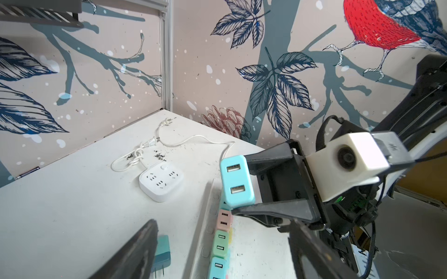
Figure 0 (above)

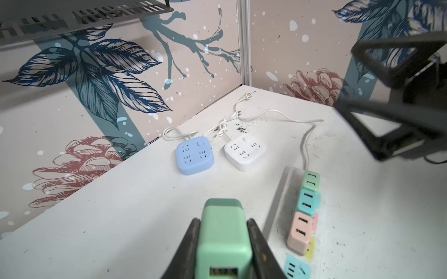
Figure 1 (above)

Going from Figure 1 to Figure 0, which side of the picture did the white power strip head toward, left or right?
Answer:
left
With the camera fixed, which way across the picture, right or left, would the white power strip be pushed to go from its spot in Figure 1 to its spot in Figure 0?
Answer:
left
